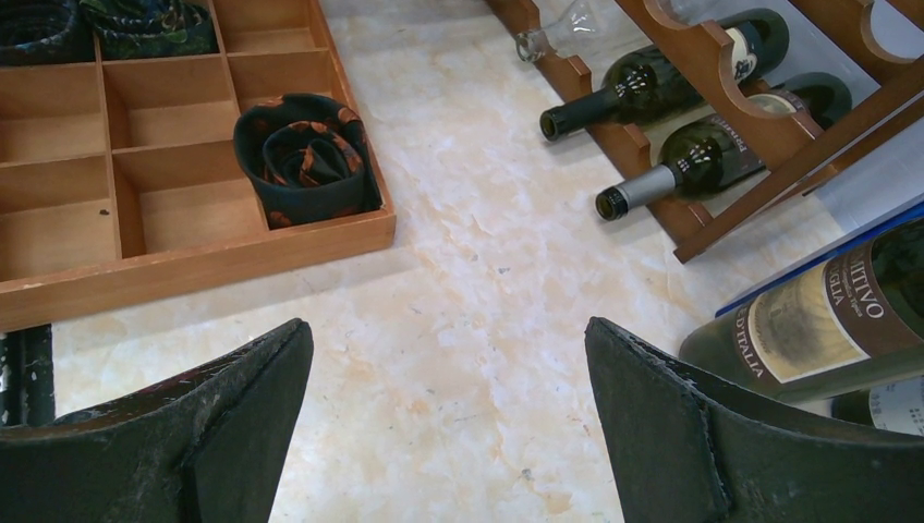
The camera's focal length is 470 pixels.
Query: After a vertical cut through the gripper's center, which piece, right or left, should I keep to get rid of the wine bottle located at <710, 160>?
Result: Left
Query: Someone says the labelled bottle located at <823, 340> is farther from the camera than the wine bottle located at <710, 160>. Are they right?
Result: No
